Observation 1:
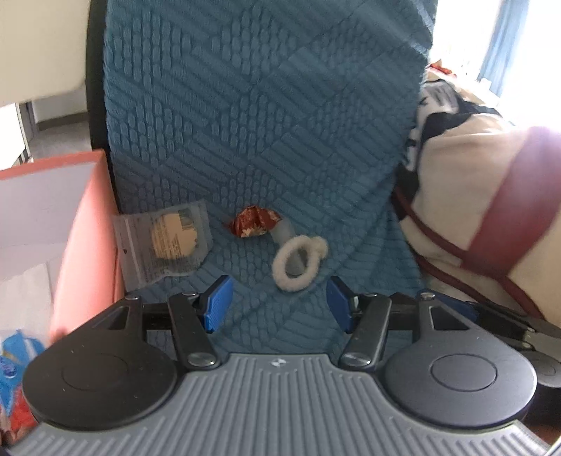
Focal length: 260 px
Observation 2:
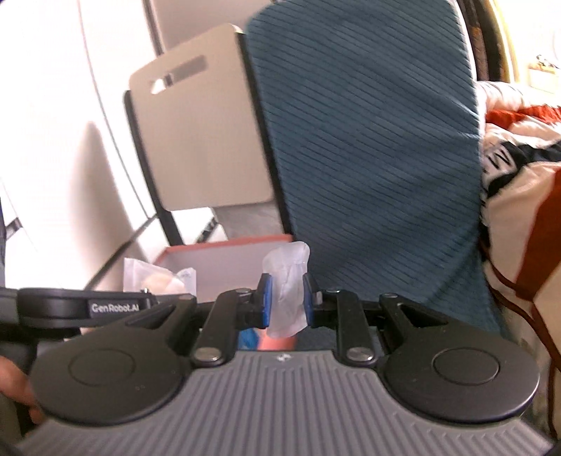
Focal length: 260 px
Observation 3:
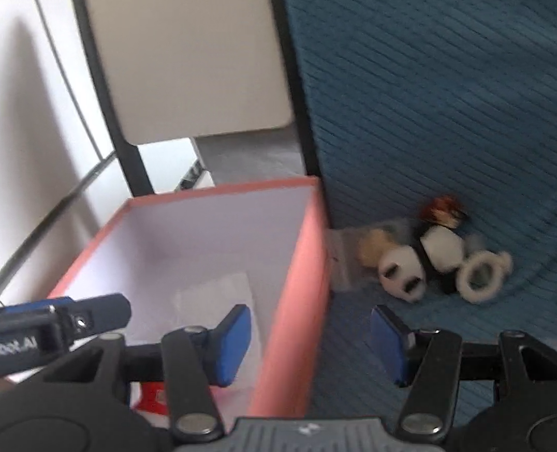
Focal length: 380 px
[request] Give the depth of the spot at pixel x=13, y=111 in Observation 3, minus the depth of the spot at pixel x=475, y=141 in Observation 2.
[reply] 7.6 inches
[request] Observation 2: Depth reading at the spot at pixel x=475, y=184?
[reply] 14.1 inches
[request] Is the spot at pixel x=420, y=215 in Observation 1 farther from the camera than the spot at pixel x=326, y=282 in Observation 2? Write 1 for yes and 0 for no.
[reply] 0
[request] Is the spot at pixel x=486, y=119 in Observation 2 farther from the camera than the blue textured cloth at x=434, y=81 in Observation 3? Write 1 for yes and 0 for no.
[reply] 1
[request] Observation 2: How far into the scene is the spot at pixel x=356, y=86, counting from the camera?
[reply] 13.8 inches
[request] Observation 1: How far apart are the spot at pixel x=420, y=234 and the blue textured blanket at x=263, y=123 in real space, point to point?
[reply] 9.6 inches
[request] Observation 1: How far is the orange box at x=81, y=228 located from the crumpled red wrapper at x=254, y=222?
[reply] 7.1 inches
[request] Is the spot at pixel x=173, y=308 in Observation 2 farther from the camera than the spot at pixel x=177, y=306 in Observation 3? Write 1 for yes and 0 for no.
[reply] 0
